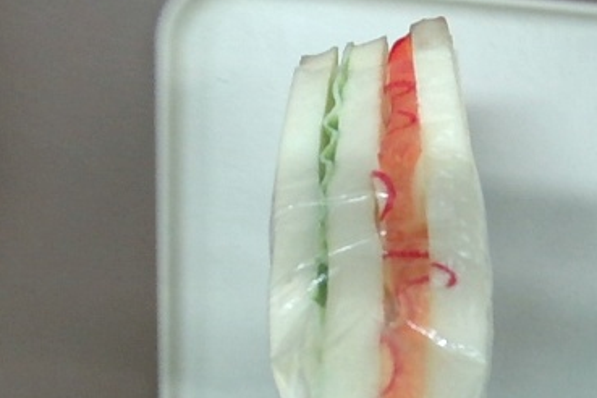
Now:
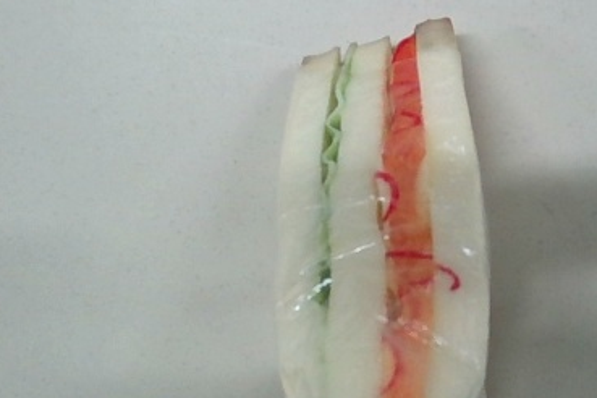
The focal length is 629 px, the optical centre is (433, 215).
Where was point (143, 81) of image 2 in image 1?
hidden
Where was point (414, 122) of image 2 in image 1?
moved
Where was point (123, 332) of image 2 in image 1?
hidden
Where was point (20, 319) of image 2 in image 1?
[250, 285]
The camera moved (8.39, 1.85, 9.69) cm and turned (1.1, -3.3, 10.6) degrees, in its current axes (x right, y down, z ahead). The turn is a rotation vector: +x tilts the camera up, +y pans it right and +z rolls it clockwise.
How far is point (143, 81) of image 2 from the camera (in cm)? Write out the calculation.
Match in image 1: hidden, so can't triangulate
Estimated depth ≈ 20.7 cm
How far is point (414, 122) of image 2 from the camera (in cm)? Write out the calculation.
Match in image 1: it moved, so can't triangulate
Estimated depth ≈ 16.2 cm
